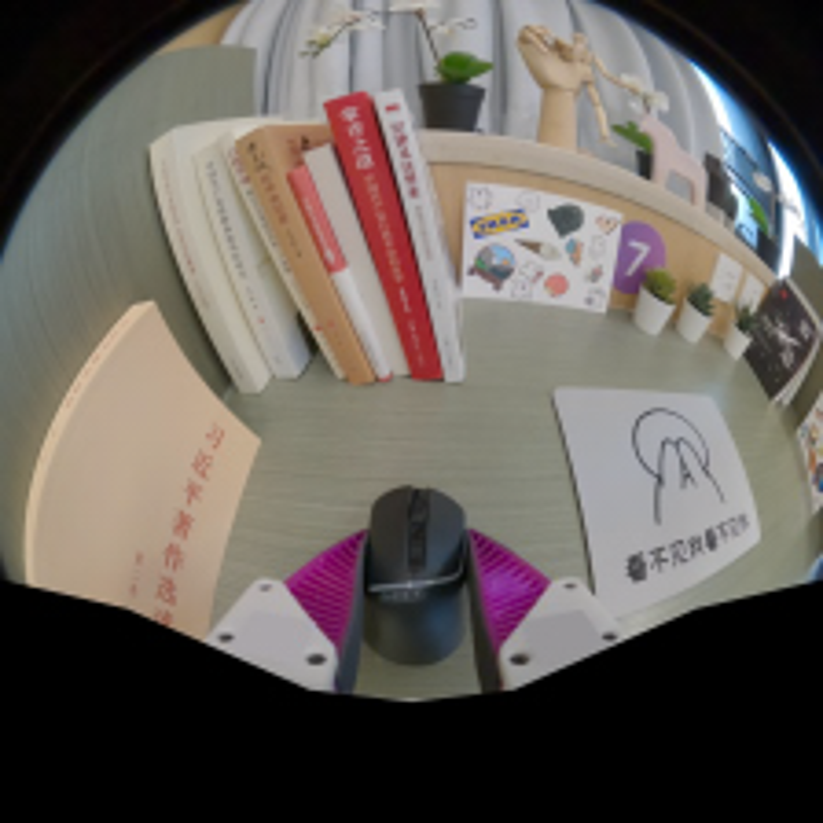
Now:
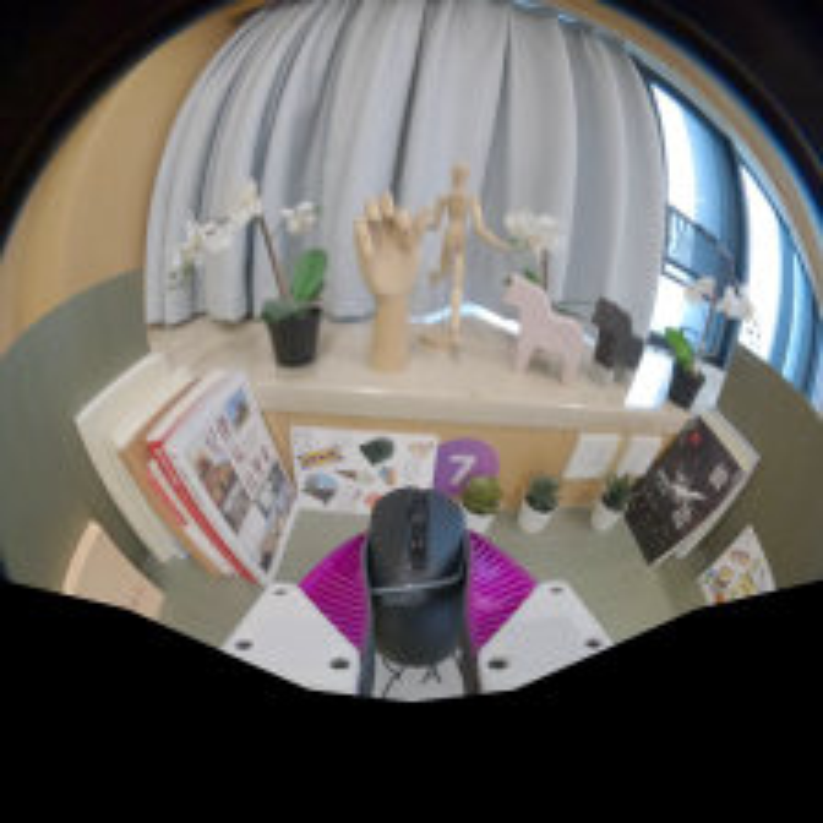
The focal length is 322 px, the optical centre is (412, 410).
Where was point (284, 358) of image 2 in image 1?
[445, 123]
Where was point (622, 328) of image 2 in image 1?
[726, 180]
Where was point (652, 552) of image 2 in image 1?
[771, 388]
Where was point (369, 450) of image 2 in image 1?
[557, 217]
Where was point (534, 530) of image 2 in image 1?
[693, 339]
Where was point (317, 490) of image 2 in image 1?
[490, 269]
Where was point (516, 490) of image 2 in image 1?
[674, 296]
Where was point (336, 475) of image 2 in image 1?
[516, 247]
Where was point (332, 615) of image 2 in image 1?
on the gripper
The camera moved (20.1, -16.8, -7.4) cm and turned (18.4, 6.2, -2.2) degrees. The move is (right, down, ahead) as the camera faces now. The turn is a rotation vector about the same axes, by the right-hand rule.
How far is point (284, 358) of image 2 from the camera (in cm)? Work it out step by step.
Match in image 1: (445, 123)
Lens distortion: too large to triangulate
Estimated depth ≈ 43.2 cm
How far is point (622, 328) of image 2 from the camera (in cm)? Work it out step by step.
Match in image 1: (726, 180)
Lens distortion: too large to triangulate
Estimated depth ≈ 42.1 cm
